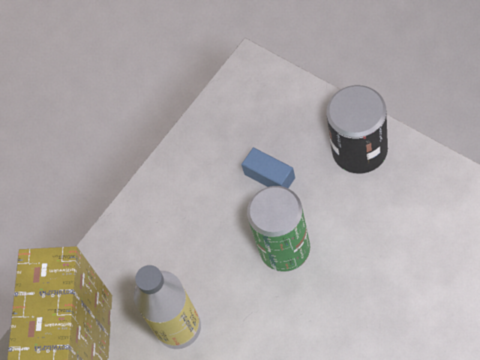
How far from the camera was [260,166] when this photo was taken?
4.568 ft

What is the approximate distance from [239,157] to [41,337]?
1.292ft

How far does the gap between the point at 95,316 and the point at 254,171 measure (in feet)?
0.918

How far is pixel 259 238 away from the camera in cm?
127.5

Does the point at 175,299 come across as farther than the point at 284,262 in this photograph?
No

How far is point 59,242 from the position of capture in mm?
2343

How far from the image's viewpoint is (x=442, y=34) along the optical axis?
2.438 m

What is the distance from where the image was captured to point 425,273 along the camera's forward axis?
1331 mm

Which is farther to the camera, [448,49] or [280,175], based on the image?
[448,49]

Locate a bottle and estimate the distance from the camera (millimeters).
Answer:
[166, 307], 1220 millimeters

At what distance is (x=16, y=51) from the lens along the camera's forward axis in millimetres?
2588

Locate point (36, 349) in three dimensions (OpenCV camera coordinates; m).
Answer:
(-0.225, 0.187, 1.181)

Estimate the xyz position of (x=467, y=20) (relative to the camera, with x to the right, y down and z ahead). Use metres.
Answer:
(0.521, -0.365, 2.445)

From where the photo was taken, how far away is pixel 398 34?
2.455 m

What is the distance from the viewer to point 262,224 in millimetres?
1258

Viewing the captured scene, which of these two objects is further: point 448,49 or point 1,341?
point 448,49

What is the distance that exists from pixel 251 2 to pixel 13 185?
2.318 feet

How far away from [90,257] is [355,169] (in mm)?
367

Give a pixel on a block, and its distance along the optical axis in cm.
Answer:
(267, 169), 138.9 cm
